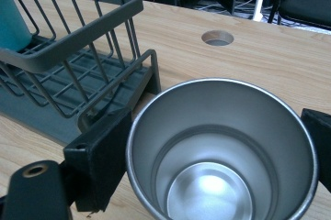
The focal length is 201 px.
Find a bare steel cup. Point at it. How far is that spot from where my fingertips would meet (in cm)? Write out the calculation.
Where the fingertips would meet: pixel (210, 121), depth ~ 11.2 cm
Bare steel cup: pixel (216, 133), depth ~ 11.5 cm
Ahead = object depth - fingertip depth = 11.5 - 11.2 = 0.3 cm
Right of the fingertips ~ 0.4 cm
Down from the fingertips ~ 0.7 cm
Straight-line distance = sqrt(ahead**2 + right**2 + down**2) = sqrt(0.3**2 + 0.4**2 + 0.7**2) = 0.9 cm
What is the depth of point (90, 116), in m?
0.155
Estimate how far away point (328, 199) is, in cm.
14.6
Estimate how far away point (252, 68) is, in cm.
25.5
